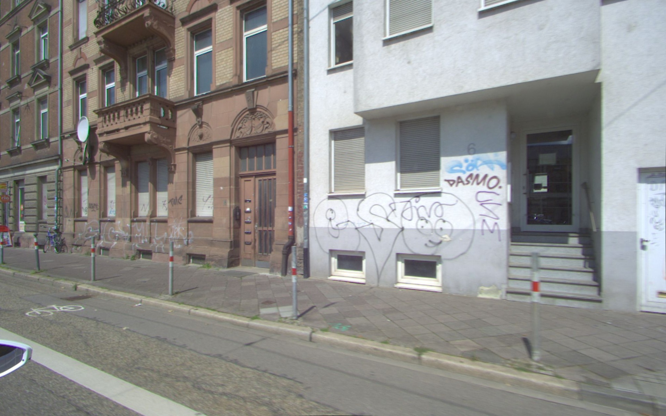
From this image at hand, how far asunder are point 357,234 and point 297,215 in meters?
1.70

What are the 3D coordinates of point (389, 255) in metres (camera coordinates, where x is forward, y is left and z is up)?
(7.04, -1.15, -0.82)

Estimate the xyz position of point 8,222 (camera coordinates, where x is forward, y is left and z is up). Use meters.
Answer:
(18.61, 17.78, -0.43)

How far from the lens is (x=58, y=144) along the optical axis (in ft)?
49.8

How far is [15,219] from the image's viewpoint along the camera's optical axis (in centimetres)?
1766

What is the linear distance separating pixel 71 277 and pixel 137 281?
216 cm

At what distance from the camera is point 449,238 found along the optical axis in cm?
646

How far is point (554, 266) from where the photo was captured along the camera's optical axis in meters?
6.13

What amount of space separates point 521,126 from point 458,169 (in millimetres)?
2306

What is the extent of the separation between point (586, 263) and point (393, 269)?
132 inches

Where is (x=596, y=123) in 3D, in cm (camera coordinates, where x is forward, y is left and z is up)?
(602, -465, 155)

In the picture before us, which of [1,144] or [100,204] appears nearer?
[100,204]

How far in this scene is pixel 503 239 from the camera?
596 cm

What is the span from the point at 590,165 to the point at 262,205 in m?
8.59

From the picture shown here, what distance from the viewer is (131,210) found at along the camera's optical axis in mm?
12117

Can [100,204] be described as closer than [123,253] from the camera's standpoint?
No

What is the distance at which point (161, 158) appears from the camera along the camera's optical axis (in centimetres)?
1163

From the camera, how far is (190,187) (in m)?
10.5

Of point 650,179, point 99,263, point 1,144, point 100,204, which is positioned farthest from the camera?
point 1,144

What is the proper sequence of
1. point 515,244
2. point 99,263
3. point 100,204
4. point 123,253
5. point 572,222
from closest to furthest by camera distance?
1. point 515,244
2. point 572,222
3. point 99,263
4. point 123,253
5. point 100,204

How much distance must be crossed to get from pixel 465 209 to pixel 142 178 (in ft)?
36.2

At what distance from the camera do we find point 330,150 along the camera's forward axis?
786 cm
